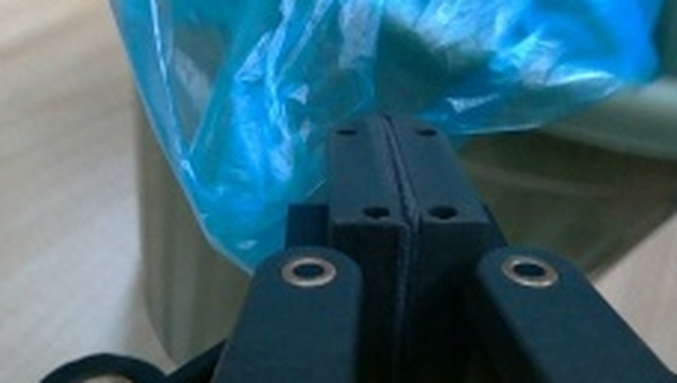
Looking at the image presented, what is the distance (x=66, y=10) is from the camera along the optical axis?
0.39 metres

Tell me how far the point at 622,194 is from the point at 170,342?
7.00 inches

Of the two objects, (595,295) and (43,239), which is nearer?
(595,295)

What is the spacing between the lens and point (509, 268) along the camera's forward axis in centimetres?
7.4

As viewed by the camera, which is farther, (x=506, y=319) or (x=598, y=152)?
(x=598, y=152)

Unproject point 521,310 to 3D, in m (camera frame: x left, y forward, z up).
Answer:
(-0.018, 0.066, -0.012)

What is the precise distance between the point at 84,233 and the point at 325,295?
0.25 metres

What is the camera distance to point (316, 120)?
0.13 meters

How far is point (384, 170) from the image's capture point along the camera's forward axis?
91mm

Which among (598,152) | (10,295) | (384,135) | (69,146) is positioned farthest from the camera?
(69,146)

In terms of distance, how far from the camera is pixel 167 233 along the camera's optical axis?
0.677ft

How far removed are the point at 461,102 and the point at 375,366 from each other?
5.7 cm

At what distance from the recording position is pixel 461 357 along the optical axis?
82mm

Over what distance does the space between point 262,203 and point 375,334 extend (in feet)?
0.14

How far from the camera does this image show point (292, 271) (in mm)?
72

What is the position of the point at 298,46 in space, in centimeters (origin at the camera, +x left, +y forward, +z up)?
(0.8, 13.0, 3.0)

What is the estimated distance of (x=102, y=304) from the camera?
0.27m

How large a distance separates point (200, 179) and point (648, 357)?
8.7 cm

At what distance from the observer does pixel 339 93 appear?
0.13 m

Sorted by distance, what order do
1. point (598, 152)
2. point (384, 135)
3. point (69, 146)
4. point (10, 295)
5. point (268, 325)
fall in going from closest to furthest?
1. point (268, 325)
2. point (384, 135)
3. point (598, 152)
4. point (10, 295)
5. point (69, 146)

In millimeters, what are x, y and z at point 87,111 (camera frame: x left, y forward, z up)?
(135, 341, 43)

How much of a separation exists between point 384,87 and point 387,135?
0.99 inches

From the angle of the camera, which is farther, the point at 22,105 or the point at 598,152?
the point at 22,105
